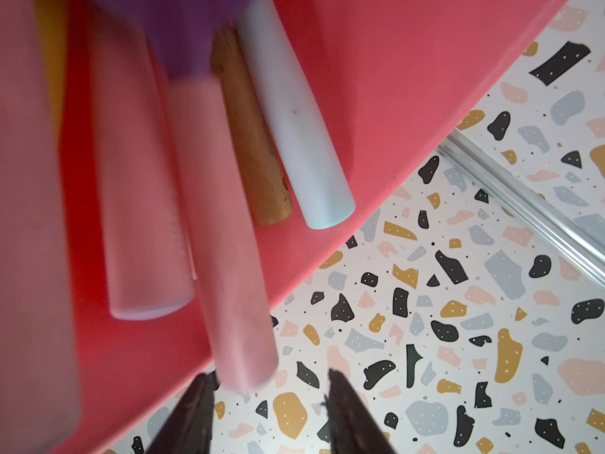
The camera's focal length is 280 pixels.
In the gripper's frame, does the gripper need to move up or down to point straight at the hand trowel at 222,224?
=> Up.
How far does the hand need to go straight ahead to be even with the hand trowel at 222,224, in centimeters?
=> 1.4 cm.
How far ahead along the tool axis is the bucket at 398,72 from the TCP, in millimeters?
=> 82 mm.
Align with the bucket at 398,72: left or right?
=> Right.
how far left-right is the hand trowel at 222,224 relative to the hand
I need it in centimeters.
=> 1.5 cm left.
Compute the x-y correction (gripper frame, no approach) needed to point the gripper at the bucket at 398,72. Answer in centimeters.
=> 5.7 cm right, then 8.8 cm up.
